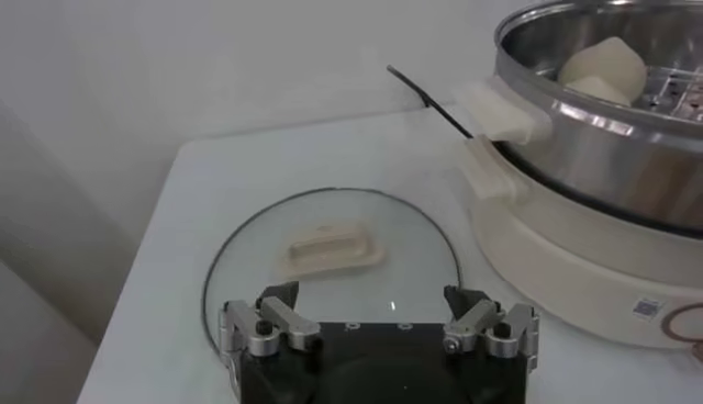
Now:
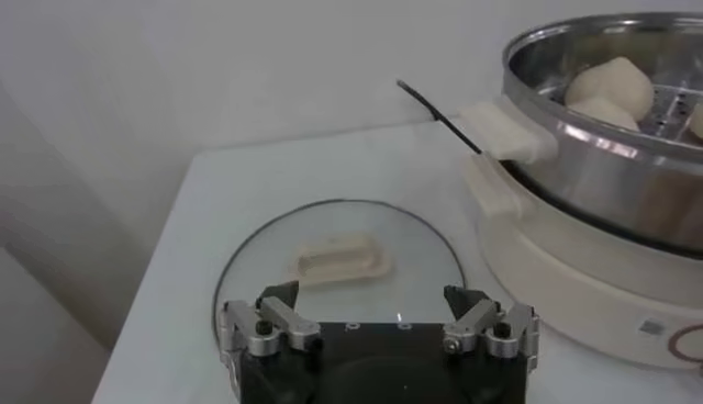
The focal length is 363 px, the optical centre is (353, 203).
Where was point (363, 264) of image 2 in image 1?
[355, 252]
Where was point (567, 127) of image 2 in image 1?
[562, 106]
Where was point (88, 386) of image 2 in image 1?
[77, 384]
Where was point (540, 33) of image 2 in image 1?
[533, 13]
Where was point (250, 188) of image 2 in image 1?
[239, 178]
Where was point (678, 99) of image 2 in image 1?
[670, 80]
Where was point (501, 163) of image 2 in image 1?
[495, 145]
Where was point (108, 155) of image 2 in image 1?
[90, 147]
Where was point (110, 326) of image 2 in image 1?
[99, 323]
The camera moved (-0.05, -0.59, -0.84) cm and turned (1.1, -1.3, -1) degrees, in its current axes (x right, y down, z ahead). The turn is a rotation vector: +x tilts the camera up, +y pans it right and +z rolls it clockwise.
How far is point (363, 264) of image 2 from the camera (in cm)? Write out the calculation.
Match in image 1: (355, 252)
Lens distortion: small
Corrected for the turn = (355, 252) rotated by (-1.1, 1.3, 1) degrees = (362, 259)
Shift in y = 259 − 264 = -5 px, too small to triangulate
Depth by eye ≈ 39.6 cm
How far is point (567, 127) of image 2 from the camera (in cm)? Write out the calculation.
Match in image 1: (562, 106)
Lens distortion: small
Corrected for the turn = (562, 106) rotated by (-1.1, 1.3, 1) degrees = (574, 116)
Shift in y = 116 − 127 = -11 px
Pixels from centre = 116 − 203 = -87 px
Depth = (focal length × move down − pixels from centre × move ahead) / shift = (363 × (-0.59) − (-87) × (-0.84)) / (-11) = (-214.17 − 73.08) / (-11) = -287.25 / (-11) = 26.1 cm
